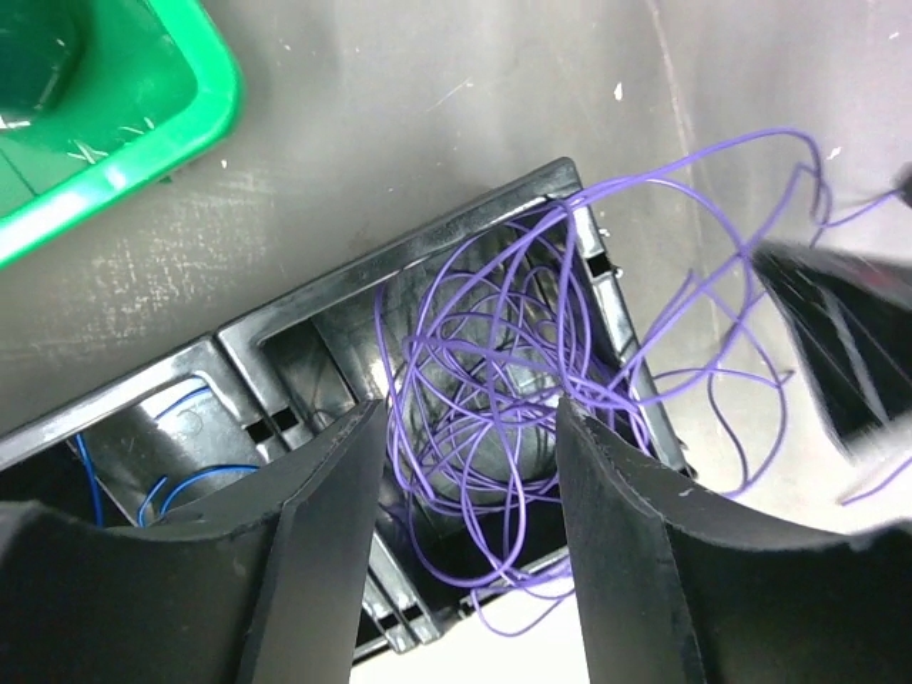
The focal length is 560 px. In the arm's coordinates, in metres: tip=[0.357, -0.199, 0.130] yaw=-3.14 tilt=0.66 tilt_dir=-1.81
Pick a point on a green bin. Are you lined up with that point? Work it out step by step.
Green bin: pixel (150, 99)
Spot straight below the gripper: (425, 328)
Error right in the picture ~ -0.105 m
Error up in the picture ~ 0.096 m
Picture right, in the arm's axes = (cos(yaw), sin(yaw)) = (cos(-3.14), sin(-3.14)) = (-1.000, -0.002)
Picture up, in the arm's axes = (-sin(yaw), cos(yaw)) = (0.002, -1.000)
Move = error right * picture right + error up * picture up = -0.105 * (-1.000, -0.002) + 0.096 * (0.002, -1.000) = (0.105, -0.096) m
Target = tip + move = (0.357, -0.199) + (0.105, -0.096) = (0.462, -0.295) m
Distance to move = sqrt(0.105**2 + (-0.096)**2) = 0.142 m
Lined up (within 0.02 m)? 0.142 >= 0.02, so no
